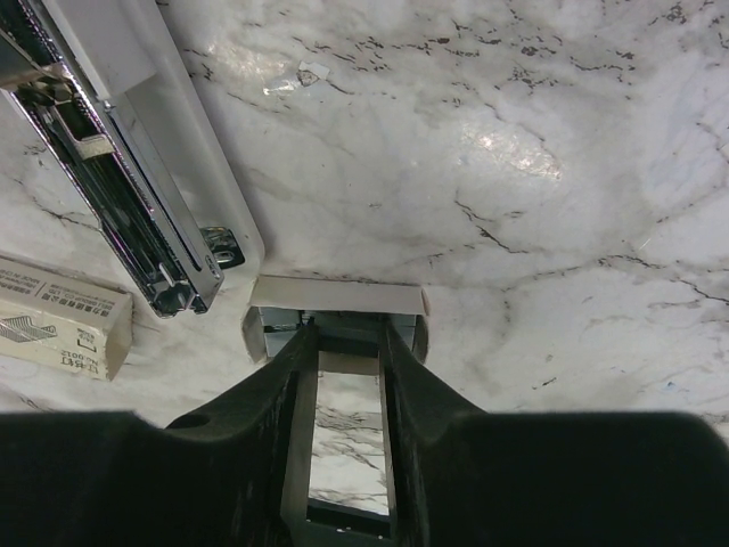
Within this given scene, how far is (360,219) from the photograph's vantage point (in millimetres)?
131

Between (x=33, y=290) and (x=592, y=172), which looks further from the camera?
(x=33, y=290)

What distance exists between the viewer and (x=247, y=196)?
5.07 inches

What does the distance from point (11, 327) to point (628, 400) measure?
0.740 ft

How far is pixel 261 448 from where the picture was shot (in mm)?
68

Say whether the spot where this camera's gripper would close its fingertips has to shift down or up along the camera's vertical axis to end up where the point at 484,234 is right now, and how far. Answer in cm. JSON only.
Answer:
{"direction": "up", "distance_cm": 3.2}

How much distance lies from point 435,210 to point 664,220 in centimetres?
6.4

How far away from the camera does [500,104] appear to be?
0.107 m

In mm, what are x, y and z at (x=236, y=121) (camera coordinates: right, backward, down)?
(-34, -115, -40)

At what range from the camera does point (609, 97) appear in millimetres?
105

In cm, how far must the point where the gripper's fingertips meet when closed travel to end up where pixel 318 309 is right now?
1.7

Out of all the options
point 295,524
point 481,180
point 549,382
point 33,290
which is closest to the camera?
point 295,524

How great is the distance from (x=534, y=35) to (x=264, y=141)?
2.72 inches

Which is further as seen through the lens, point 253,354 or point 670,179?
point 253,354

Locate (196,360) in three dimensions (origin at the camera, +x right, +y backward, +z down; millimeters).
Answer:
(-68, -178, 34)

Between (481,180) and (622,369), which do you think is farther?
(622,369)

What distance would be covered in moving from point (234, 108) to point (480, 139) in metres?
0.063

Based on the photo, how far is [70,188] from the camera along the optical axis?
131mm

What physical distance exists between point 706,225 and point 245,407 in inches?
5.14

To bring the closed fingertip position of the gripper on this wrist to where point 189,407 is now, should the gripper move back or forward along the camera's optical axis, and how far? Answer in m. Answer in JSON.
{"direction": "forward", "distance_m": 0.050}

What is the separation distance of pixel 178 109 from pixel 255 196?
0.032 meters

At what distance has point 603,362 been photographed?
0.533 feet

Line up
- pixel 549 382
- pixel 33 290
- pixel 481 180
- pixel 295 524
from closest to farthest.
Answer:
pixel 295 524
pixel 481 180
pixel 33 290
pixel 549 382

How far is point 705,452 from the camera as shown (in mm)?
32

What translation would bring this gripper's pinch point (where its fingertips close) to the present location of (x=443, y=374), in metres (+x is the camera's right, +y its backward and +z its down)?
(0.035, -0.023, 0.018)

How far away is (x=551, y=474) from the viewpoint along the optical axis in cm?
3.1

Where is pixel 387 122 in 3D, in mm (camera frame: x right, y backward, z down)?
(5, -112, -38)
